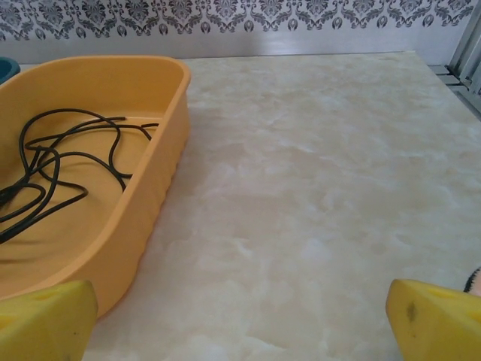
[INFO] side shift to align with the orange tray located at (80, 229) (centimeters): 11.9 to the left
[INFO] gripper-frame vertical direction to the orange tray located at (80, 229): down
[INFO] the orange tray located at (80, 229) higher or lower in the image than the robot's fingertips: higher
